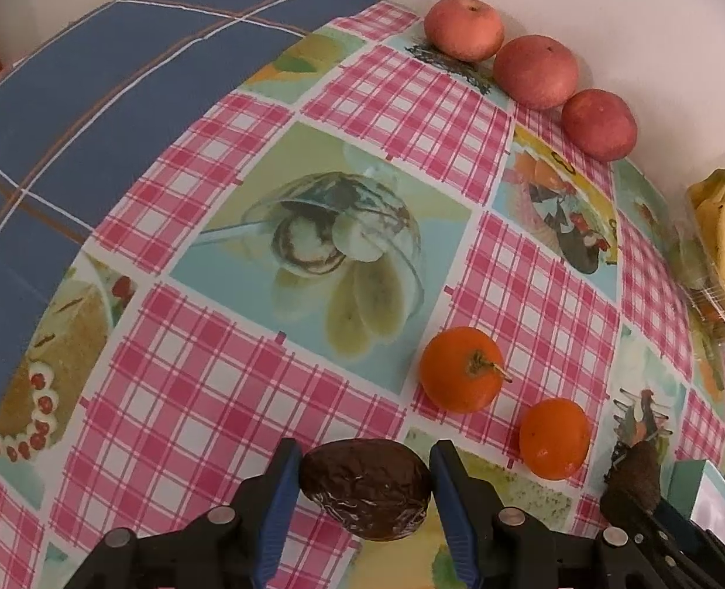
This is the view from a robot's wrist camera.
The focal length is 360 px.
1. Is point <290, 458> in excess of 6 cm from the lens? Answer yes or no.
yes
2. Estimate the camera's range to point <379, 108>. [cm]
about 20.8 cm
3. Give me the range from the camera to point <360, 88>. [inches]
about 8.4 in
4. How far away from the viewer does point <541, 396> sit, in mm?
about 167 mm
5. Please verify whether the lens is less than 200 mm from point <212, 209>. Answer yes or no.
yes
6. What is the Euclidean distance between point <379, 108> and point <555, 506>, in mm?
about 255 mm
